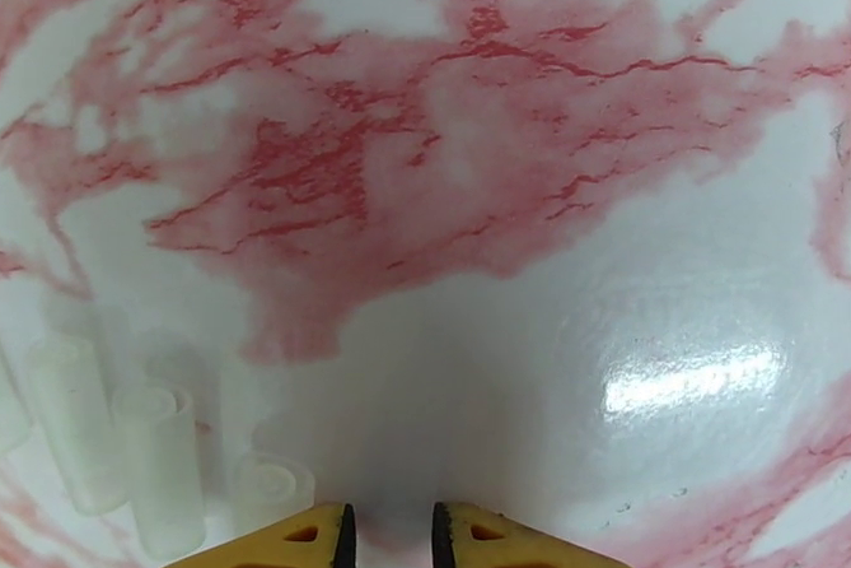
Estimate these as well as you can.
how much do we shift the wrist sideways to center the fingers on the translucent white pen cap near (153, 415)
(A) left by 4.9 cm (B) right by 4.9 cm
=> (A)
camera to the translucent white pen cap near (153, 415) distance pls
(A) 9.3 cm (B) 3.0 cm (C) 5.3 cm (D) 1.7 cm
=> (A)
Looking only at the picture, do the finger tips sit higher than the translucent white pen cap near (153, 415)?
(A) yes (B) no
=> (B)
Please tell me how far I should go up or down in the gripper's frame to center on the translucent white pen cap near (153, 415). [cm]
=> Up by 1.5 cm
